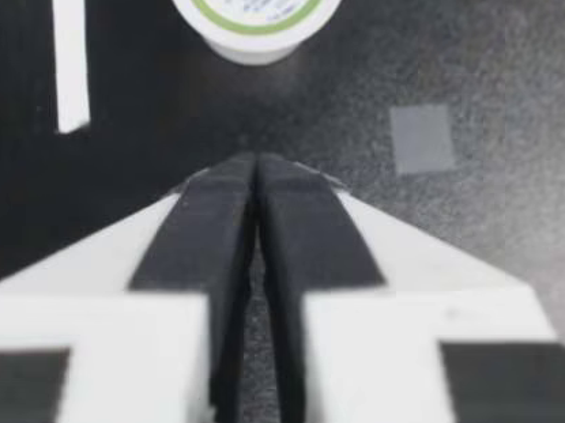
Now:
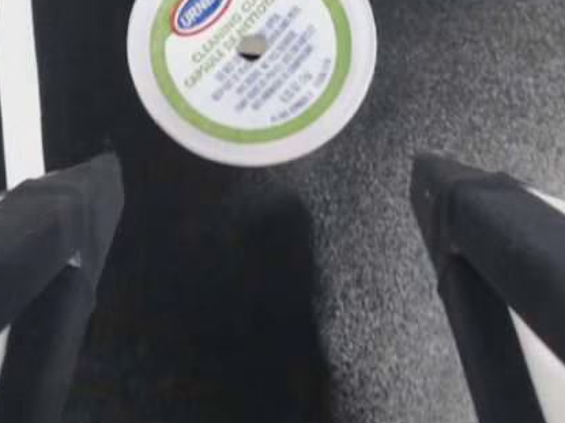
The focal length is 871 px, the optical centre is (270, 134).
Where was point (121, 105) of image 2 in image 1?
[148, 14]
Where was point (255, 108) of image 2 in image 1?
[256, 10]
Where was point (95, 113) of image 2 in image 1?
[128, 19]
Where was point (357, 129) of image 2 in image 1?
[331, 43]
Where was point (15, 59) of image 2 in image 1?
out of view
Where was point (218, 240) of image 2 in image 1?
[217, 121]
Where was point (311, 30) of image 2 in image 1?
out of view
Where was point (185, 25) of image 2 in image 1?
out of view
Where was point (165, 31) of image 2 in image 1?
out of view
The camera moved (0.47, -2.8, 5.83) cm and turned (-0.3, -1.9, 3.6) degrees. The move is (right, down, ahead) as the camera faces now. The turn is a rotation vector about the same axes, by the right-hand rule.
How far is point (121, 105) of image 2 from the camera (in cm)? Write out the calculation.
In image 1: (148, 14)
Lens distortion: small
With the camera's turn undone = (148, 14) rotated by (0.3, 1.9, -3.6) degrees = (170, 17)
Shift in y = 17 - 105 = -88 px
Pixels from centre = 17 - 134 = -117 px
Depth = (focal length * move down - pixels from centre * move ahead) / shift = (871 * (-2.8) - (-117) * 5.83) / (-88) = (-2438.8 - (-682.11)) / (-88) = -1756.69 / (-88) = 20.0 cm
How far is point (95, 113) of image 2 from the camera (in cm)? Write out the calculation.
In image 1: (128, 19)
Lens distortion: small
With the camera's turn undone = (128, 19) rotated by (0.3, 1.9, -3.6) degrees = (150, 23)
Shift in y = 23 - 113 = -90 px
Pixels from centre = 23 - 134 = -111 px
Depth = (focal length * move down - pixels from centre * move ahead) / shift = (871 * (-2.8) - (-111) * 5.83) / (-90) = (-2438.8 - (-647.13)) / (-90) = -1791.67 / (-90) = 19.9 cm
